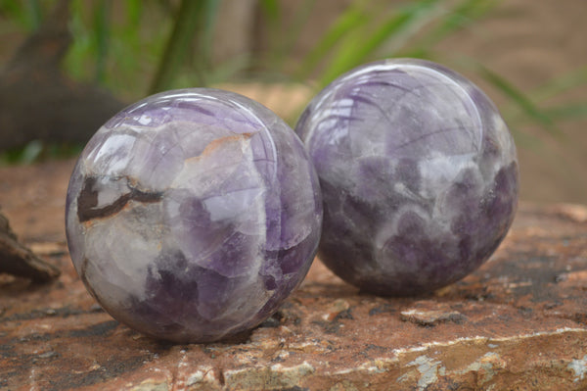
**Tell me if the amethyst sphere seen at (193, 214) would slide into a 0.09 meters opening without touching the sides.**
Yep

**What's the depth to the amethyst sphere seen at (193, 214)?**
It's about 22 centimeters away.

